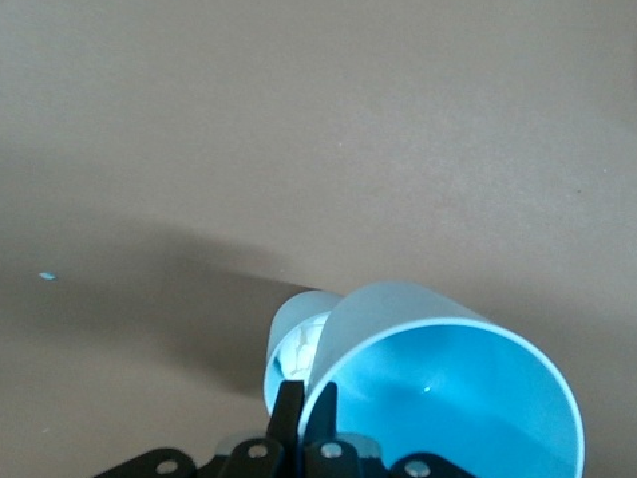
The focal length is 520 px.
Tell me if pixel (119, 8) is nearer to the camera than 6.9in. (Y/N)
N
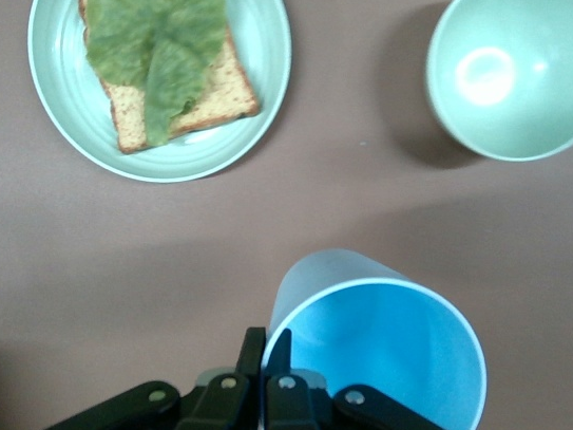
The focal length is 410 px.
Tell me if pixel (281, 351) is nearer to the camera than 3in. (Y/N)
N
